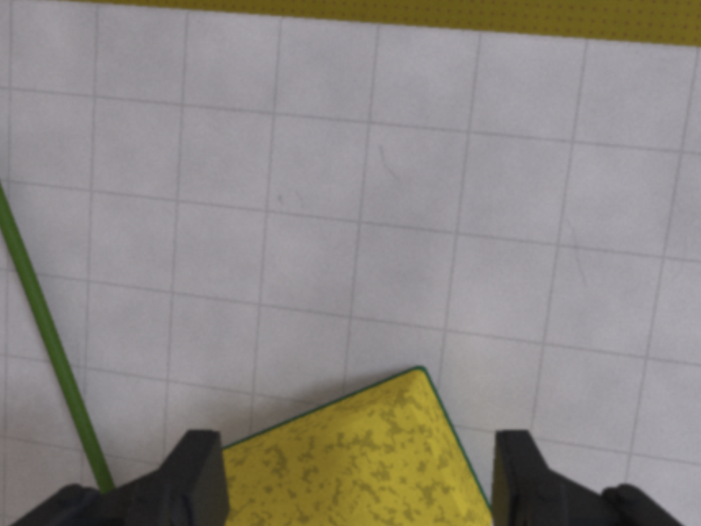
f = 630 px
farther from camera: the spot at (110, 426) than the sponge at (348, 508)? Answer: Yes
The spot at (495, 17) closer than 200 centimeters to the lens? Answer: Yes
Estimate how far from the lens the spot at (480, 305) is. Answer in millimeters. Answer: 226 millimeters
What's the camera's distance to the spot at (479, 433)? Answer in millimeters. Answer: 231 millimeters
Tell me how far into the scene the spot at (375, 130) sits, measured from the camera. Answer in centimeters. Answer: 22.8 centimeters
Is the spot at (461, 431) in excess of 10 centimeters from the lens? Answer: Yes
